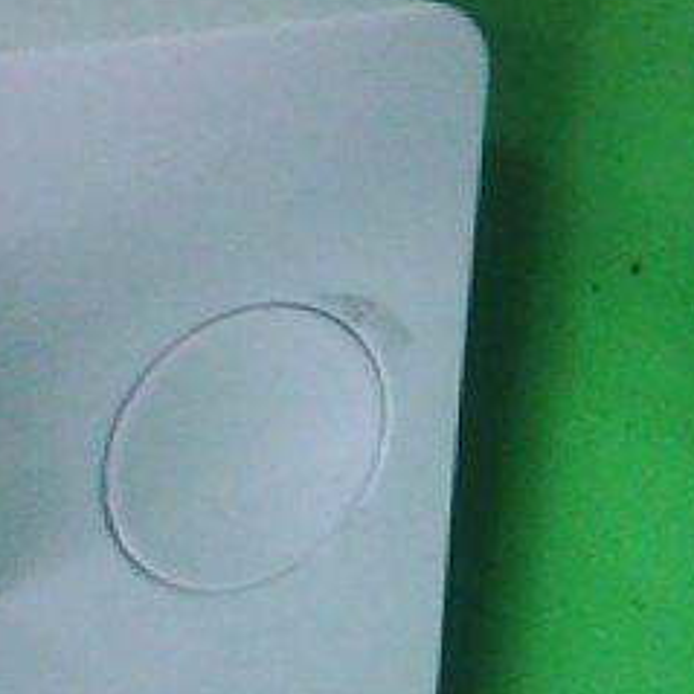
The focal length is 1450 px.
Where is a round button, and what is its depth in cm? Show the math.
Position in the image: (245, 445)
Edge pixels: (132, 558), (355, 335)
Size in the image = sqrt((355 - 132)^2 + (558 - 335)^2) = 315 px
True size: about 3.3 cm
Distance = focal length * true size / size in the image = 1450 * 3.3 / 315 = 15.2 cm
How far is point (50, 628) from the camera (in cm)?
15.3
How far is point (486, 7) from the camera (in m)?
0.175
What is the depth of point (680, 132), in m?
0.150
